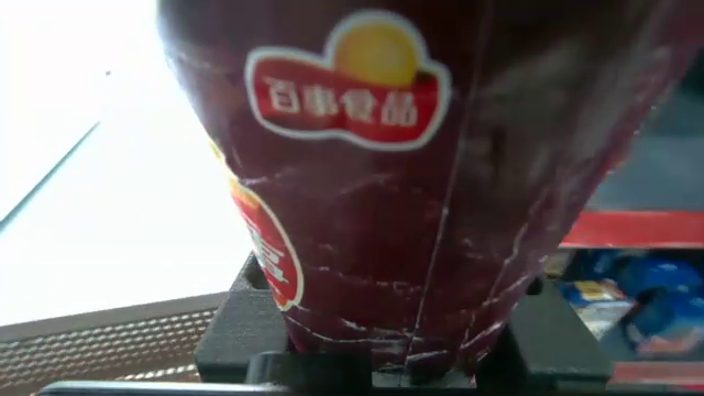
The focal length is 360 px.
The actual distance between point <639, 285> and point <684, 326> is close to 8.8 cm.
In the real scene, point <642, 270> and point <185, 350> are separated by 74.7 cm, point to point.
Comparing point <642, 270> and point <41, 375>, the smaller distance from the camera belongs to point <41, 375>.
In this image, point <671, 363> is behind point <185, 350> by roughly 29.3 cm.
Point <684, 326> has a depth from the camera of 61.0 cm.
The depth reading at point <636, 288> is 64.1 cm.
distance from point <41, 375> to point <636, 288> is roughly 87.6 cm
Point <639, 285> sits 63.9 cm from the camera.
